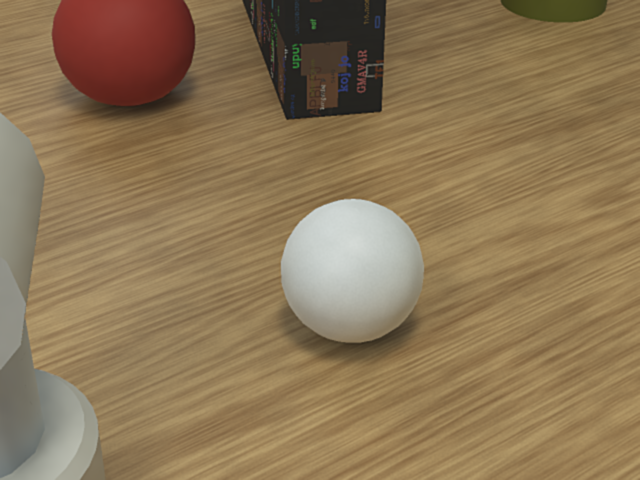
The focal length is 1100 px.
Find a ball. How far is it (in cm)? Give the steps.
Pixel: (352, 271)
Opposite edges: (352, 199), (352, 342)
Apparent span = 342 - 199 = 143 px
Physical span ≈ 5.5 cm
Depth = focal length · physical span / apparent span = 1100 · 5.5 / 143 = 42.3 cm
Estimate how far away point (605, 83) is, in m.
0.650
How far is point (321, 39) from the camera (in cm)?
58.5
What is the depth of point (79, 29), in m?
0.576
